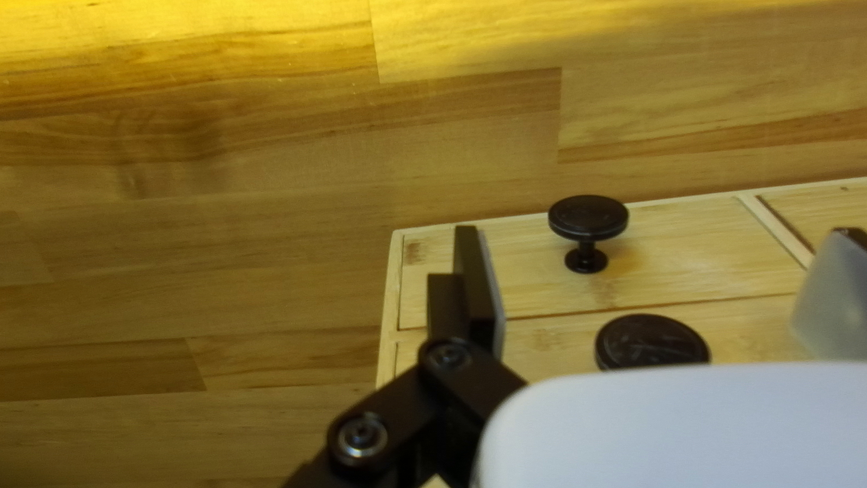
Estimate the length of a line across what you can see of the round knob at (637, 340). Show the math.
Actual size: about 2.9 cm
Edge pixels: (595, 344), (700, 336)
Apparent size = sqrt((700 - 595)^2 + (344 - 336)^2) = 105 px
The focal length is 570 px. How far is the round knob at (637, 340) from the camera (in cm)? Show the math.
Depth = focal length * actual size / apparent size = 570 * 2.9 / 105 = 15.7 cm
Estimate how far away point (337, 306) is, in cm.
31.6
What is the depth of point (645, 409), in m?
0.072
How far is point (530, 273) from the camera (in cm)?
23.5
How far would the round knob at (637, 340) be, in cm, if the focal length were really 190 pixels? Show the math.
Depth = focal length * actual size / apparent size = 190 * 2.9 / 105 = 5.2 cm
